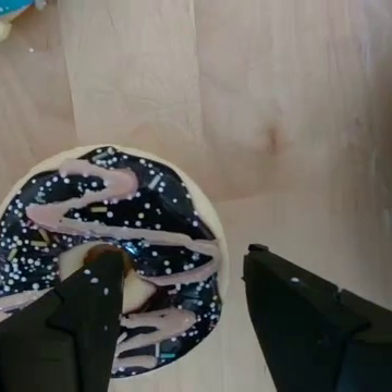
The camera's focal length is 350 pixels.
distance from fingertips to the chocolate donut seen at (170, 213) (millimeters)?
14mm
